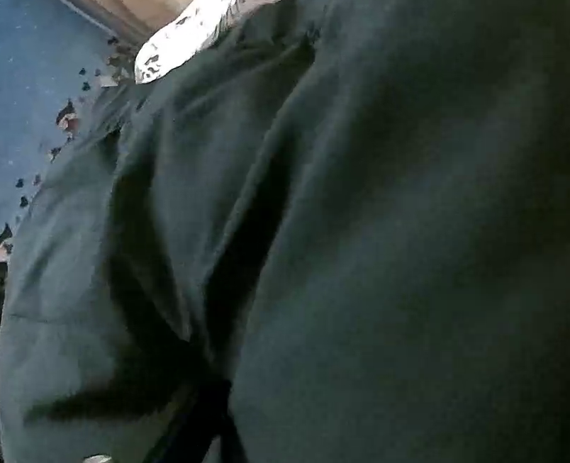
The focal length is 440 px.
> Would you say the spot at (167, 48) or the spot at (537, 62) is farther from the camera?
My answer is the spot at (167, 48).
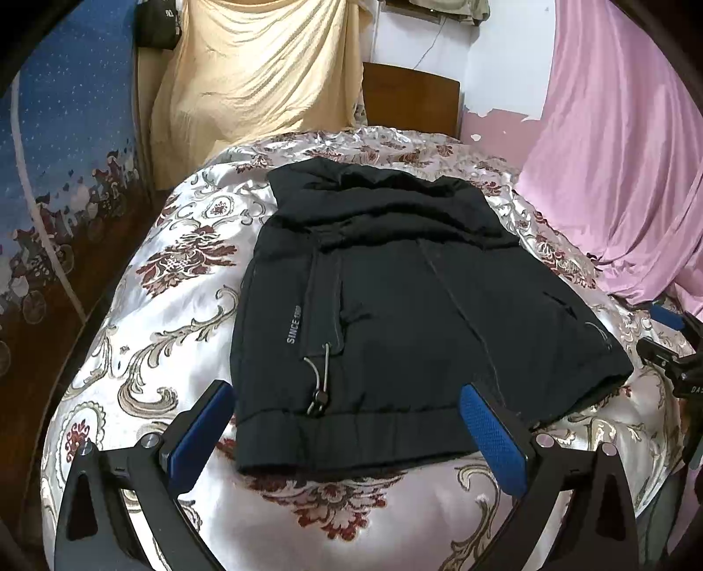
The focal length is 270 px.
> Would you say the spot at (380, 482) or the spot at (379, 348) is farther from the camera?
My answer is the spot at (379, 348).
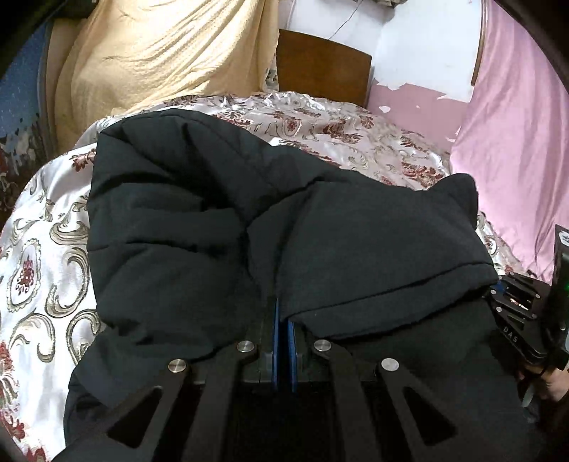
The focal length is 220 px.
> Would you say the spot at (201, 291) or the spot at (414, 160) is farther from the camera?
My answer is the spot at (414, 160).
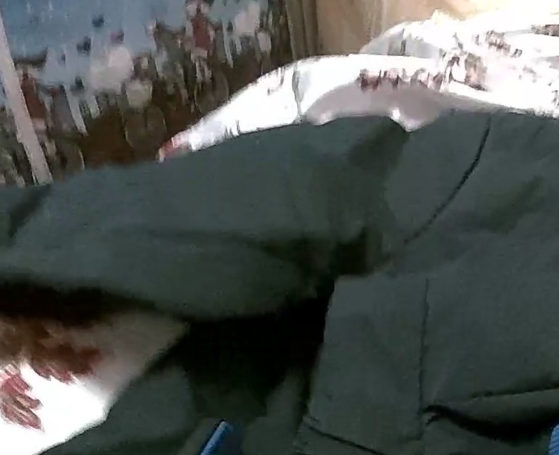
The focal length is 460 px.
> Would you say the spot at (491, 201) or the spot at (130, 394) is farther from the camera?
My answer is the spot at (491, 201).
